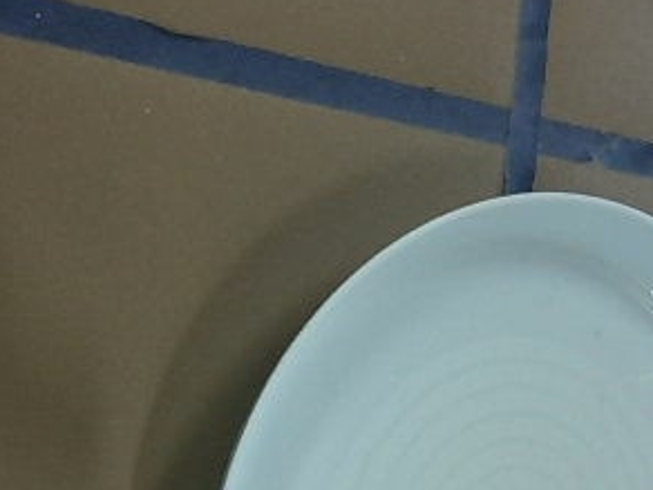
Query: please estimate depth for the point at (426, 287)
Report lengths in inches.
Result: 9.7
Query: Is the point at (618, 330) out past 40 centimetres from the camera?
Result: No.
